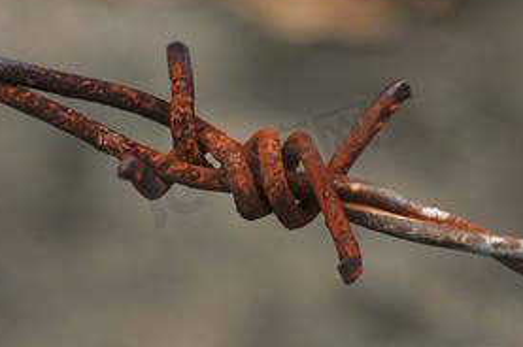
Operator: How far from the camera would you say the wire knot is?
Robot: ~0.086 metres
